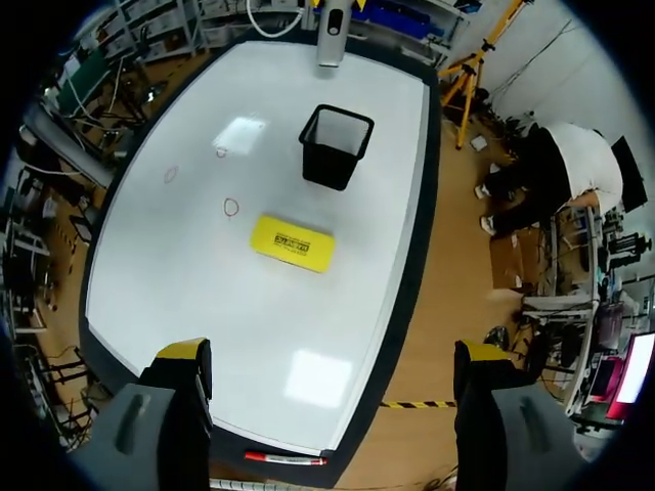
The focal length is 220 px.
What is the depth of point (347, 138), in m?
0.280
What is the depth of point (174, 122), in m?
0.313
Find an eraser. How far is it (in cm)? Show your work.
Location: (293, 242)
Edge pixels: (253, 231), (332, 256)
Size in the image = √((332 − 253)² + (256 − 231)²) = 83 px
Actual size ≈ 11.0 cm
Distance from the camera = focal length × actual size / size in the image = 220 × 11.0 / 83 = 29.2 cm
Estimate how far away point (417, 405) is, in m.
1.010
